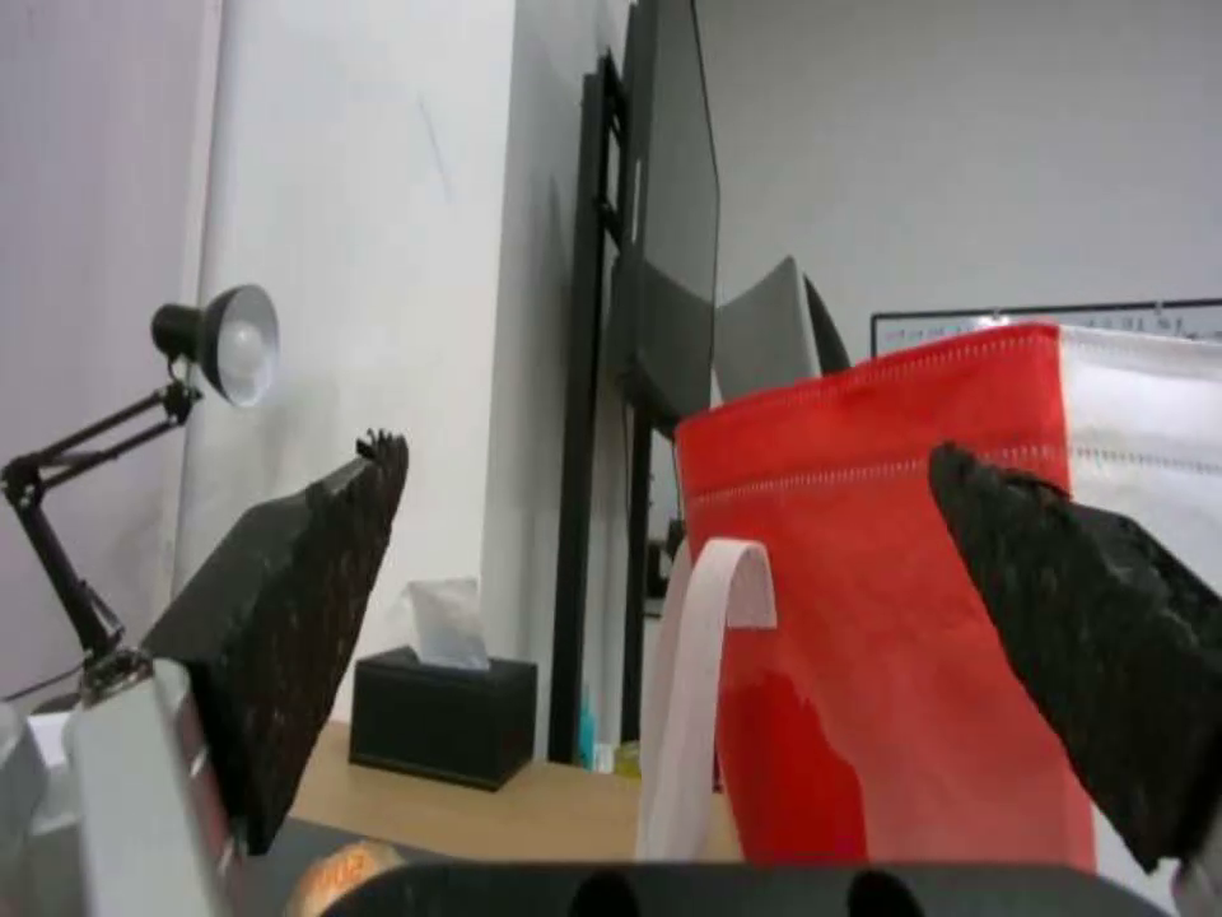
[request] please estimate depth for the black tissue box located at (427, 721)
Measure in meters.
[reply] ~0.742 m.
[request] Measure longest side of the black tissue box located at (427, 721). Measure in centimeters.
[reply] ~22.4 cm.
